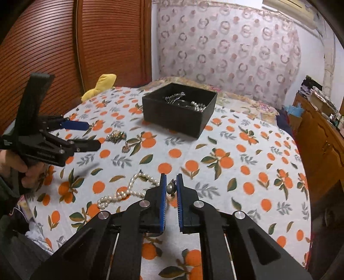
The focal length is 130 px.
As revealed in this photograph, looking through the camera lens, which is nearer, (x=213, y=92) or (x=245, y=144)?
(x=245, y=144)

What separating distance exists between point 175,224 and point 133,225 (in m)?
0.093

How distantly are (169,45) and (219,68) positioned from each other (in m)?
0.903

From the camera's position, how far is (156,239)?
121 mm

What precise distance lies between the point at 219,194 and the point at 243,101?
1256 mm

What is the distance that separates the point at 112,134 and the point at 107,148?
0.037 metres

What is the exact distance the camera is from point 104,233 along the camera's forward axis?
0.174 ft

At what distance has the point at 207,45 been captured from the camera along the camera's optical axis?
152.0 cm

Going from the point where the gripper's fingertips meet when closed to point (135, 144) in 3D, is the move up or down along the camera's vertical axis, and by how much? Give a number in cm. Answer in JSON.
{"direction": "up", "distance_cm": 3.9}

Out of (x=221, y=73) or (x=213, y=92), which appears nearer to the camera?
(x=213, y=92)

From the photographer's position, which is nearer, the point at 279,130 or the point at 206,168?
the point at 206,168

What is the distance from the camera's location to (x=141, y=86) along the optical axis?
1.234 meters

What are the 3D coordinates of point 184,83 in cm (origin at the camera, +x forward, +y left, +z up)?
(128.3, -14.1, 64.7)

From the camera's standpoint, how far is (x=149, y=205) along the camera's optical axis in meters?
0.078

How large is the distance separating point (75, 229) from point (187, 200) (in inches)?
6.20

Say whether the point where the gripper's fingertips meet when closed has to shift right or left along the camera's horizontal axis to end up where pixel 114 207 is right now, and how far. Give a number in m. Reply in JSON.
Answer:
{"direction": "left", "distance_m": 0.074}

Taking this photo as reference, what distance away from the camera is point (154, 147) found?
0.751 ft

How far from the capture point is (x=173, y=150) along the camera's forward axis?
226mm

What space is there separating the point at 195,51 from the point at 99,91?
176.0 centimetres

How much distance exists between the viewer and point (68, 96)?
0.650 m

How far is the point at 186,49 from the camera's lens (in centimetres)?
169.4

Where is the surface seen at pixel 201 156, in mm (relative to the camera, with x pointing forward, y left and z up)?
(216, -49, -19)

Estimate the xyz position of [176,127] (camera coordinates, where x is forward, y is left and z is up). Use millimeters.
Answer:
(256, -11, 35)

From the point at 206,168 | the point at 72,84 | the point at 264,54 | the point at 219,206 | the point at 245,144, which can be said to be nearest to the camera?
the point at 219,206

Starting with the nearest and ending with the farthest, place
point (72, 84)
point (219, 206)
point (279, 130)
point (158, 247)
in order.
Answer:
point (158, 247) < point (219, 206) < point (279, 130) < point (72, 84)

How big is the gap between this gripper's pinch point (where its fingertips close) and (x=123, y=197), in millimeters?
79

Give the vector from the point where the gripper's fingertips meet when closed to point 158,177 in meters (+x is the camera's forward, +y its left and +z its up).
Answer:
(0.056, 0.019, -0.009)
